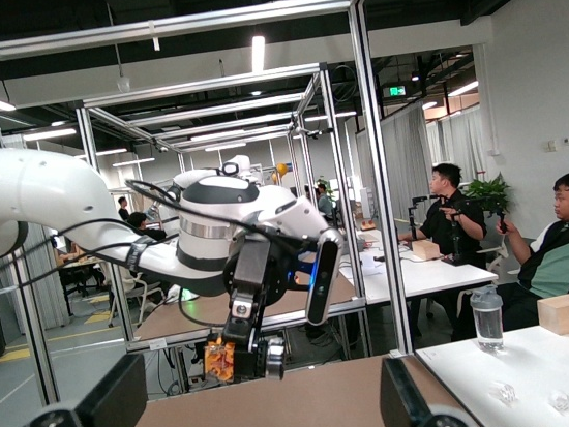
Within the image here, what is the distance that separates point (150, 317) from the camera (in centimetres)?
229.2

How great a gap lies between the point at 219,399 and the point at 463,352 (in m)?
0.794

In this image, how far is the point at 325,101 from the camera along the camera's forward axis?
6.337ft

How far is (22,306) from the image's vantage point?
1232 mm

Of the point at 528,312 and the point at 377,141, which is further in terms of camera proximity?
the point at 528,312

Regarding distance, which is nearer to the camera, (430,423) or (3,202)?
(430,423)

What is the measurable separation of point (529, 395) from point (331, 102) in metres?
1.420

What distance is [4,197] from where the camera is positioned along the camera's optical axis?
21.57 inches

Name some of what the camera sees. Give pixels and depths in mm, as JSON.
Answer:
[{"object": "switch", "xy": [244, 358], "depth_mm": 482}]

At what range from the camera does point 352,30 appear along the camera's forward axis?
1.247 m

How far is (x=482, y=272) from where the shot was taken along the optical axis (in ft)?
7.003

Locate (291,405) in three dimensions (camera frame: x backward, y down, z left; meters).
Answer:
(-1.131, 0.550, -0.020)

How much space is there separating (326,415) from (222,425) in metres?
0.286

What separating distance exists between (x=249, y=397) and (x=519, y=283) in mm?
1720

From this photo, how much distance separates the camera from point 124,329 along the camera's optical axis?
203.7cm

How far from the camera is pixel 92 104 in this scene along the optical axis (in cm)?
182.6

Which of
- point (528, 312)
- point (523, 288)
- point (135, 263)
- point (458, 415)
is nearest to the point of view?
point (135, 263)

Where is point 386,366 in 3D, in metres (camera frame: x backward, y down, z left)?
(-0.139, 0.054, -0.036)
